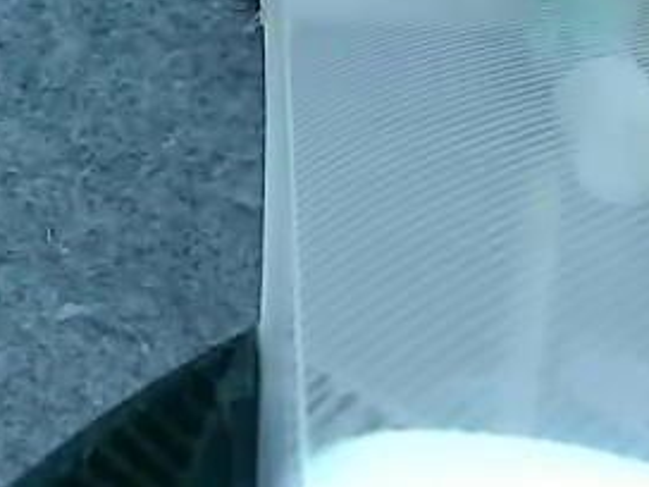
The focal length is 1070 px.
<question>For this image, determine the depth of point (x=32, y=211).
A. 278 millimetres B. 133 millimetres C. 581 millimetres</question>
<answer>A</answer>
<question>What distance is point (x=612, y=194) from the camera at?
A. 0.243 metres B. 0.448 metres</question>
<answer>A</answer>
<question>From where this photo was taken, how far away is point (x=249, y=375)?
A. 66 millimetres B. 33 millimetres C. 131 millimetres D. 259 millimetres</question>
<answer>C</answer>
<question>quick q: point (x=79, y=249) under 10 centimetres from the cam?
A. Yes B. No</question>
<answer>B</answer>
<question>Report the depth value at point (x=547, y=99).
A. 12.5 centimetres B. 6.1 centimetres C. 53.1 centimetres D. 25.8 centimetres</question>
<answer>D</answer>
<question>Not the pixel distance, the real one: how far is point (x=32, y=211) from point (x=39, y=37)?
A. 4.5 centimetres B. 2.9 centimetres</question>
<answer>A</answer>
